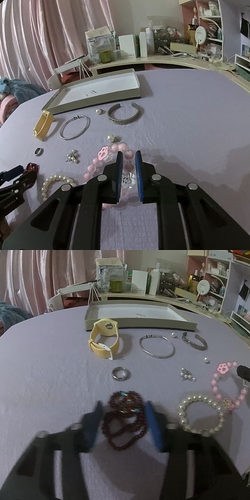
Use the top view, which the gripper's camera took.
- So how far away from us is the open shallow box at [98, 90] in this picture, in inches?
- 14.5 in
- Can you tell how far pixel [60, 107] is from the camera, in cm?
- 28.9 cm
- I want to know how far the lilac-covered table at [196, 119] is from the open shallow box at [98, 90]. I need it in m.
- 0.298 m
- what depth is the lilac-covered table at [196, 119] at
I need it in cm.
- 20.1 cm
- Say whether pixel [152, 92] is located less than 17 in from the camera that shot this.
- yes
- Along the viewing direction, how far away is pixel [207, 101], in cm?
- 23.5 cm
